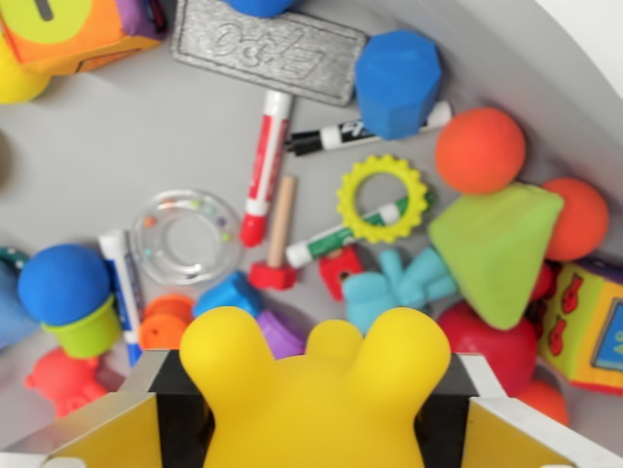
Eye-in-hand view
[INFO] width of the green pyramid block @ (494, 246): 8.3 centimetres
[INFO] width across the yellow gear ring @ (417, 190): 6.5 centimetres
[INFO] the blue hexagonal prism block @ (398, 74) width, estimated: 5.2 centimetres
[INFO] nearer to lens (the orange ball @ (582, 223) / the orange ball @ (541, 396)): The orange ball @ (582, 223)
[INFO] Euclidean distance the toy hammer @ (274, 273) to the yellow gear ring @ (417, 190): 12.5 centimetres
